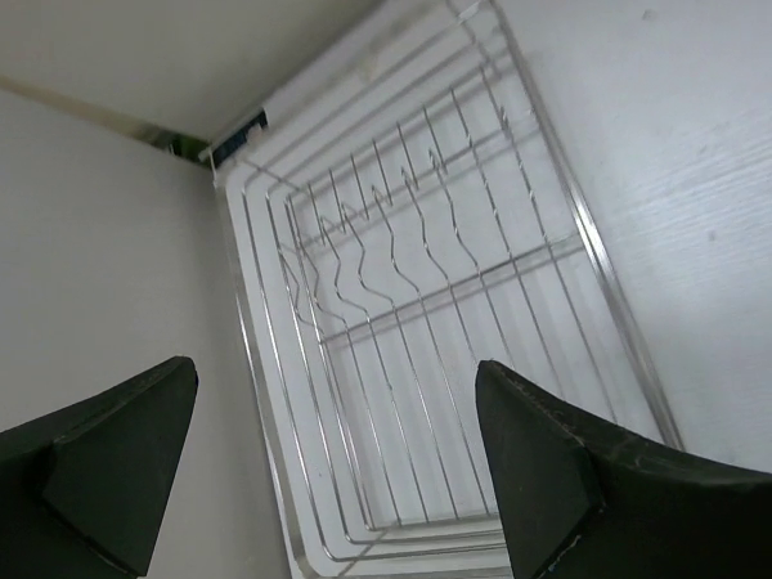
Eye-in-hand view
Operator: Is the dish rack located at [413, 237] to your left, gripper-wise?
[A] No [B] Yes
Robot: A
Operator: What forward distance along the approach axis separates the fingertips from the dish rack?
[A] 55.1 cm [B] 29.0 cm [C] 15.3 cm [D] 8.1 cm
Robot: B
